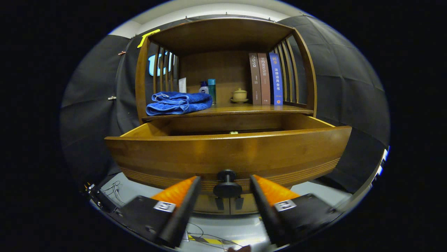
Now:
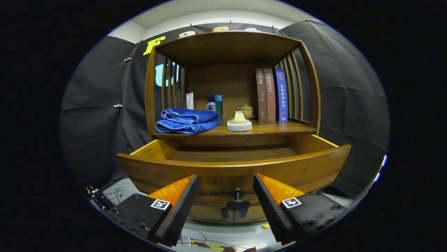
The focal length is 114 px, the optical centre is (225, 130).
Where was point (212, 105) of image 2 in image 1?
[205, 90]
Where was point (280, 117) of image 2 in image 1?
[275, 100]
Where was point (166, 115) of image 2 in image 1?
[156, 98]
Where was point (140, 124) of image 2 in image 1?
[134, 115]
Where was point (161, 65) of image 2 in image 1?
[154, 53]
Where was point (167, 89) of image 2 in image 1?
[159, 77]
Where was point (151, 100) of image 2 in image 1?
[142, 85]
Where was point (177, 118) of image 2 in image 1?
[167, 100]
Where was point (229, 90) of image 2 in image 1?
[222, 76]
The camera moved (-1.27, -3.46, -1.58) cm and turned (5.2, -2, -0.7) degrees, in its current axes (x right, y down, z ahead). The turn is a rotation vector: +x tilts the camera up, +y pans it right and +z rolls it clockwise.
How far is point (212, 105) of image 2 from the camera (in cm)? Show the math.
Same point in image 1: (205, 90)
Lens distortion: too large to triangulate
Depth ≈ 59.1 cm
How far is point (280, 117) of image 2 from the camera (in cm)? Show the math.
Same point in image 1: (275, 100)
Lens distortion: too large to triangulate
Depth ≈ 44.6 cm
